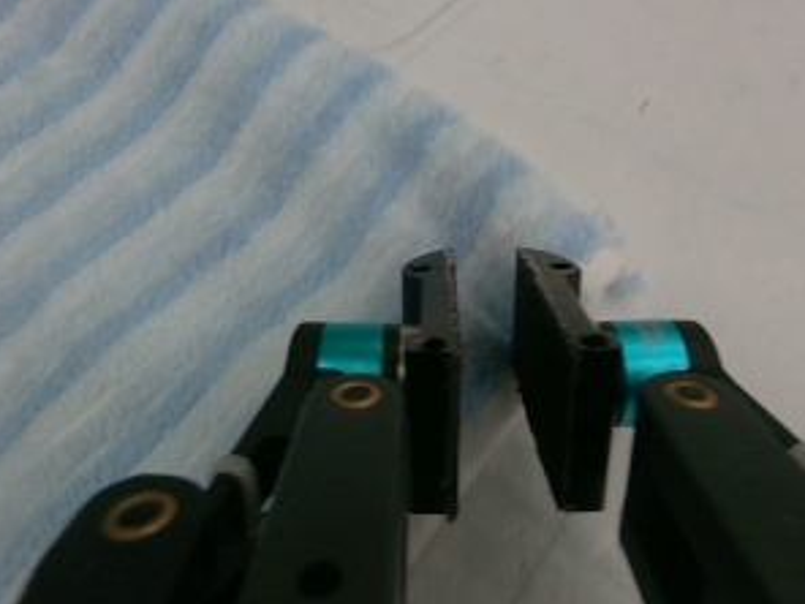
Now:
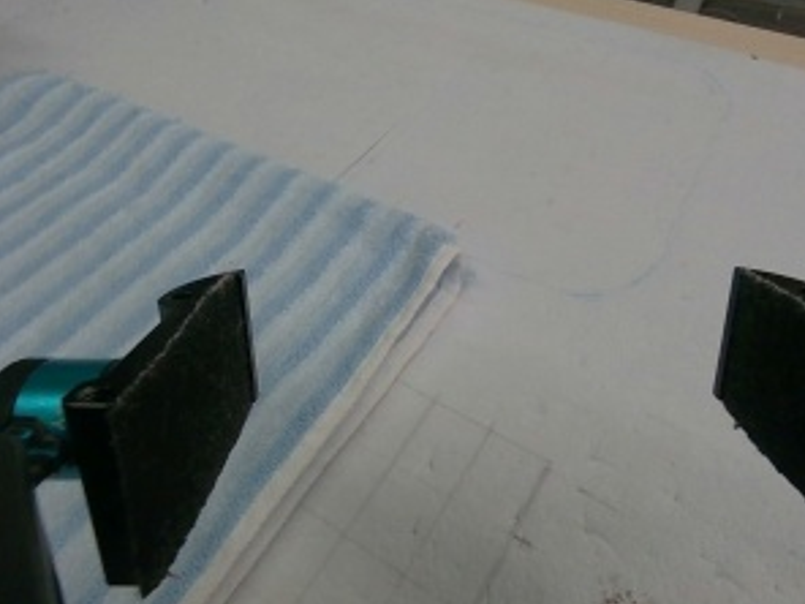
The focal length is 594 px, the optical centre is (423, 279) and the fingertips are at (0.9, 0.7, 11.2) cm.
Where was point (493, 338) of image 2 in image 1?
[716, 317]
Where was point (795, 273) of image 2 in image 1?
out of view
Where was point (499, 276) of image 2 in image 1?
[718, 206]
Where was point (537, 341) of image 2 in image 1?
[791, 327]
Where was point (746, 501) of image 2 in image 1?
out of view
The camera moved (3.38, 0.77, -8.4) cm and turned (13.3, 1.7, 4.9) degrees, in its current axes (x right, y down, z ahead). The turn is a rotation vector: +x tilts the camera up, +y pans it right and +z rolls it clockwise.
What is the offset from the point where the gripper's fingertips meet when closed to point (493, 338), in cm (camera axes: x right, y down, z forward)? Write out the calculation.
Match in image 1: (716, 317)
Lens distortion: small
Corrected for the turn = (716, 317) rotated by (-13.3, -1.7, -4.9) degrees = (713, 433)
Disparity in x = 713 − 493 = 220 px
Pixels from centre = 713 − 423 = 290 px
Depth = (focal length × move right − pixels from centre × move ahead) ÷ disparity = (594 × 3.38 − 290 × (-8.4)) ÷ 220 = (2007.72 − (-2436)) ÷ 220 = 4443.72 ÷ 220 = 20.2 cm
Right of the camera = (x − centre x) × depth ÷ focal length = (493 − 423) × 20.2 ÷ 594 = 2.4 cm
Down from the camera = (y − centre y) × depth ÷ focal length = (338 − 279) × 20.2 ÷ 594 = 2.0 cm
From the fingertips = (right, down, depth) − fingertips = (2.4, 2.0, 20.2) − (0.9, 0.7, 11.2) = (1.5, 1.3, 9.0) cm
Would closing now pinch that exact spot? no
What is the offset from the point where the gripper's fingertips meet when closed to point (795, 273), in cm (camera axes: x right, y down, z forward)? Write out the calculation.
Match in image 1: out of view, so can't triangulate
Estimated depth ≈ 21.4 cm
Right of the camera = (x − centre x) × depth ÷ focal length = (795 − 423) × 21.4 ÷ 594 = 13.4 cm
Down from the camera = (y − centre y) × depth ÷ focal length = (273 − 279) × 21.4 ÷ 594 = -0.2 cm
From the fingertips = (right, down, depth) − fingertips = (13.4, -0.2, 21.4) − (0.9, 0.7, 11.2) = (12.5, -0.9, 10.2) cm
Would closing now pinch that exact spot? no
